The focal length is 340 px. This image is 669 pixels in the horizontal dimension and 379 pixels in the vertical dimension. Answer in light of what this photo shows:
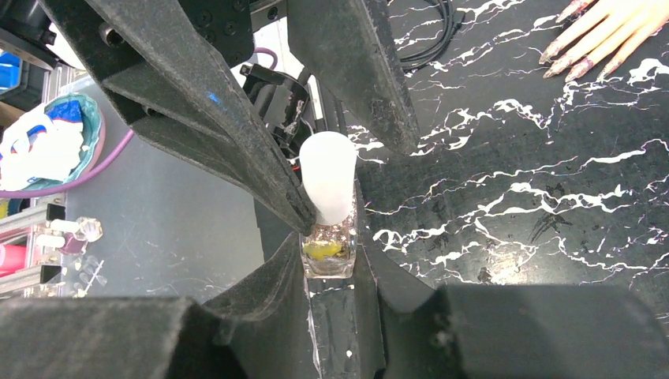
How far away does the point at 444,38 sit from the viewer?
46.2 cm

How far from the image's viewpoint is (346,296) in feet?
0.250

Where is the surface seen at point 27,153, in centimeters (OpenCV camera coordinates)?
(-52.5, -6.7, 57.6)

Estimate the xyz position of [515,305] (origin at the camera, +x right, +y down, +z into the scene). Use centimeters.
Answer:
(1.9, 1.2, 3.6)

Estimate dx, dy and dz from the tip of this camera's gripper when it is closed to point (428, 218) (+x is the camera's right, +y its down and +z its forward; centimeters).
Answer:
(12.2, 1.3, 26.8)

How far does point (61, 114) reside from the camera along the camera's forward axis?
600mm

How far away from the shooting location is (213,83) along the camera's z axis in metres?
0.088

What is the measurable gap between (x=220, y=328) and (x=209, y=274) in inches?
19.09

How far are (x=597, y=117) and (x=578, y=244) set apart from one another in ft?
0.491

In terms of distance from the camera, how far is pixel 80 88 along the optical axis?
0.686 metres

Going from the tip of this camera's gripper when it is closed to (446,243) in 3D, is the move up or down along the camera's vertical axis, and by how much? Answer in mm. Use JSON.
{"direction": "down", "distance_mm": 42}

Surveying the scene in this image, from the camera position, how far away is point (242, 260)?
478 mm

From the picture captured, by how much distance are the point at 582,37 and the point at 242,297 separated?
0.501 meters

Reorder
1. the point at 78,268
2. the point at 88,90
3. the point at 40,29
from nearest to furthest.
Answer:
1. the point at 40,29
2. the point at 78,268
3. the point at 88,90

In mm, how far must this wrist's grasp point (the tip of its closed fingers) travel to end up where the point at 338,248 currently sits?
31

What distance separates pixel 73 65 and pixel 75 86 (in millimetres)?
403

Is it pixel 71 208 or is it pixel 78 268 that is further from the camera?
pixel 71 208

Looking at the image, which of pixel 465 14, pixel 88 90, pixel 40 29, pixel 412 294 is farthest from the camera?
pixel 88 90

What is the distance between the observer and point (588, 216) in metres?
0.367

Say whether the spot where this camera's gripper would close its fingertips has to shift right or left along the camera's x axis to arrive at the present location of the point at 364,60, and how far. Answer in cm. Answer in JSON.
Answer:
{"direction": "right", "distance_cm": 1.8}

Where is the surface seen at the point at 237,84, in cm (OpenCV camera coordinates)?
(-2.6, -2.9, 9.3)

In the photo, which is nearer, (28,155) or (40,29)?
(40,29)

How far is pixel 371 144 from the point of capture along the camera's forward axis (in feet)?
1.525

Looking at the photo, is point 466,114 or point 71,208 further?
point 71,208

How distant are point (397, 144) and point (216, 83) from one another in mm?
69

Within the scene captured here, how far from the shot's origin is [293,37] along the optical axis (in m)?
0.144

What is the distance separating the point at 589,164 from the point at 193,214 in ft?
1.726
